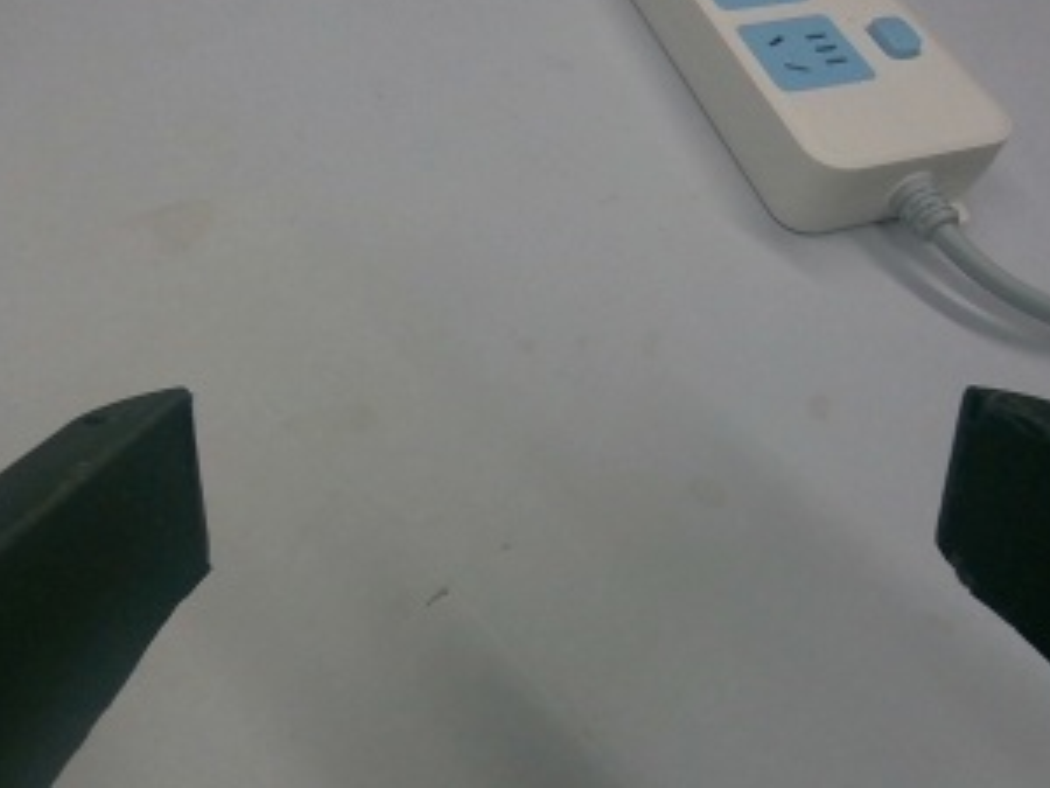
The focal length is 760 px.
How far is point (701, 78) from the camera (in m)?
0.258
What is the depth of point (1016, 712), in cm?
16.4
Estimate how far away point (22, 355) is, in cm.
20.0
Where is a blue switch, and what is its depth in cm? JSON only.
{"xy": [894, 33], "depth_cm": 24.1}
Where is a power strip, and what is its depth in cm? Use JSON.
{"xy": [845, 110], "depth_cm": 22.4}
